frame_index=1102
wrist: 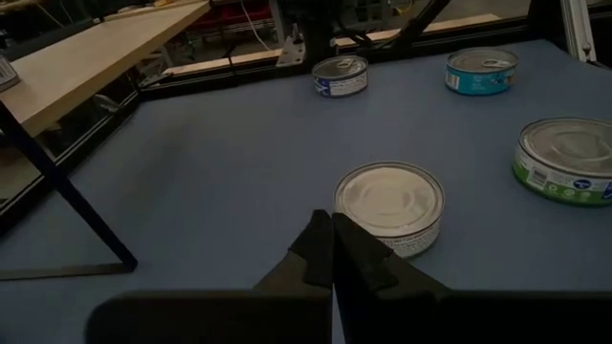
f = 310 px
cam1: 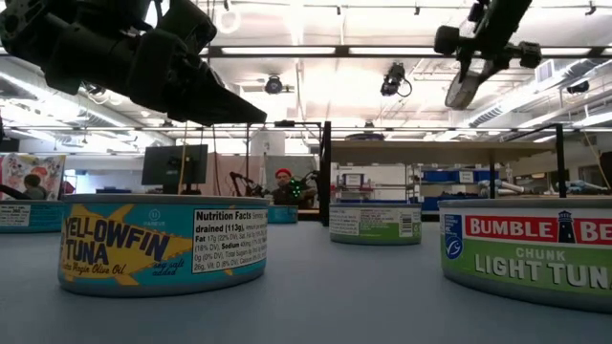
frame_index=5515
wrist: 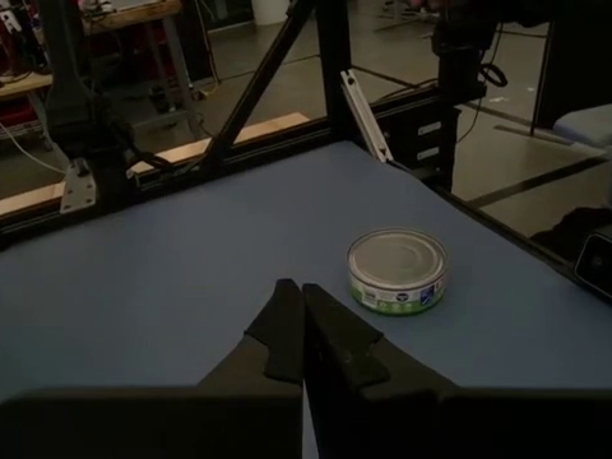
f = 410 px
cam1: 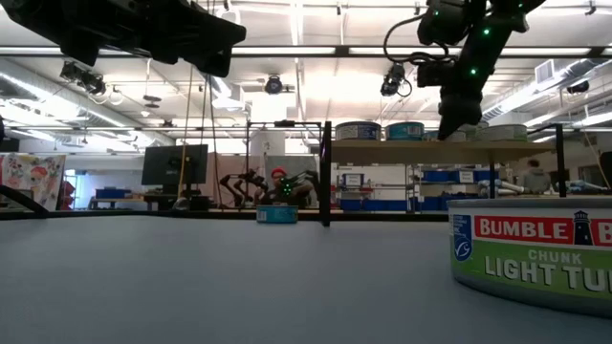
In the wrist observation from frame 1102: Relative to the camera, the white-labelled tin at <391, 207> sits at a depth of 9 inches.
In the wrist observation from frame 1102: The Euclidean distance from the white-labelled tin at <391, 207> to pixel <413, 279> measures 7 inches.
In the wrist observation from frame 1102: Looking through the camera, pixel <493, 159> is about 12 inches away.
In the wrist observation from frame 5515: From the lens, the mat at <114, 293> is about 17 inches away.
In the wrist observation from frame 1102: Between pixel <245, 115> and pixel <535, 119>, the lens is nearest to pixel <535, 119>.
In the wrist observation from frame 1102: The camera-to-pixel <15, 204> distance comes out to 14 inches.
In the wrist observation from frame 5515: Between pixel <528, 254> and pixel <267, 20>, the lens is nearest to pixel <528, 254>.
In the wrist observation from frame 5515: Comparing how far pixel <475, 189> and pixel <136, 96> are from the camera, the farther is pixel <136, 96>.
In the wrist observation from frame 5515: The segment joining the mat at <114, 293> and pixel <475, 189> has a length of 84 inches.
